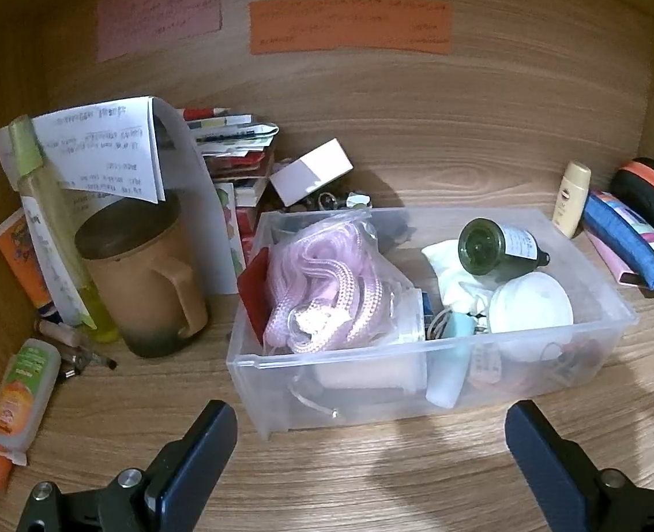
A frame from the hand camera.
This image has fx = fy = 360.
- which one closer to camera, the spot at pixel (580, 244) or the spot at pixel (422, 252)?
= spot at pixel (422, 252)
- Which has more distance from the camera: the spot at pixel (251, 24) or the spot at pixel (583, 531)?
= spot at pixel (251, 24)
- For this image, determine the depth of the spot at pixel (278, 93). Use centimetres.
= 33.8
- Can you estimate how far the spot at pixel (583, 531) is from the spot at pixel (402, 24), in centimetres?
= 39.8
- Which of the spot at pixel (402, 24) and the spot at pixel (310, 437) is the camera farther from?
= spot at pixel (402, 24)
